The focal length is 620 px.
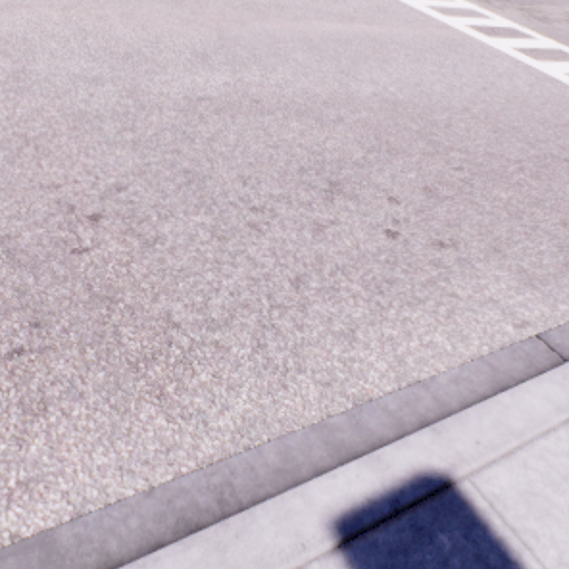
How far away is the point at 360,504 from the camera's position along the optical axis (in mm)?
3177

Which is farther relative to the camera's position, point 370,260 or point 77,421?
point 370,260

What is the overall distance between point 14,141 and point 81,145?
0.59 m

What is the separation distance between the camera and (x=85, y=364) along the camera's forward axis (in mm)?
3827

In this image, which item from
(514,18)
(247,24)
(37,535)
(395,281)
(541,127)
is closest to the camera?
(37,535)

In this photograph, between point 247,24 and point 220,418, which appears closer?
point 220,418

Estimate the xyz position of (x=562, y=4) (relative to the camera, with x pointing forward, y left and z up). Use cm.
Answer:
(1917, -916, 925)

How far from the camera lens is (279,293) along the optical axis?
4.73 m

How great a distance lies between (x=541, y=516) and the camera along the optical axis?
339cm

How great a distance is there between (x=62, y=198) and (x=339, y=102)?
4336 millimetres

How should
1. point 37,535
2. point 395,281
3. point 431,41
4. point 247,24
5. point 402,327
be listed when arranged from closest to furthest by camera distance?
point 37,535 → point 402,327 → point 395,281 → point 247,24 → point 431,41

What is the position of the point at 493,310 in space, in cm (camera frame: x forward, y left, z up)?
(516, -172, -18)

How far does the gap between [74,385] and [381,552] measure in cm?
191

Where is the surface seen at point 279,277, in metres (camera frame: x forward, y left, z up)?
(4.88, 0.04, 0.08)

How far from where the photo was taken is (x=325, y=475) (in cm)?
326

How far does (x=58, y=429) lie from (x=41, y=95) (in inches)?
170

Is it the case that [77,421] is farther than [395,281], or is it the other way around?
[395,281]

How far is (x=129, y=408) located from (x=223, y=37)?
7193 millimetres

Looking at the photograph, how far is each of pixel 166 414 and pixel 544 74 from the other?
10.9 m

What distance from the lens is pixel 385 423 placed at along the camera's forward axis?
3891 millimetres

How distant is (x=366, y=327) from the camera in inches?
183

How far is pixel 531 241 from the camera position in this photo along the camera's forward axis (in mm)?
6214

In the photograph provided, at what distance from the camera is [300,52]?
30.9 ft
